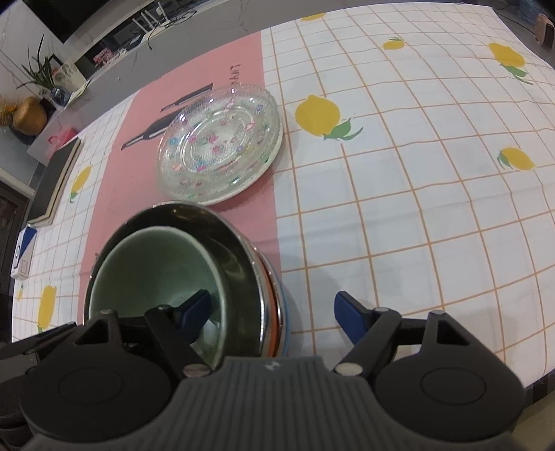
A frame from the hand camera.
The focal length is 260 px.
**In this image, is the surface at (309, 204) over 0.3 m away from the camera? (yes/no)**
No.

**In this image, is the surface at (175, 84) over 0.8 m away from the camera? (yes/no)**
No.

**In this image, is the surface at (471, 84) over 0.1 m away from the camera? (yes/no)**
Yes.

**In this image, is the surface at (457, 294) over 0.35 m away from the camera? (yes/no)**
No.

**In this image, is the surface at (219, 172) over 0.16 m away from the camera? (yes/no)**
Yes.

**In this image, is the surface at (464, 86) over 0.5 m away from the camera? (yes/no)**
No.

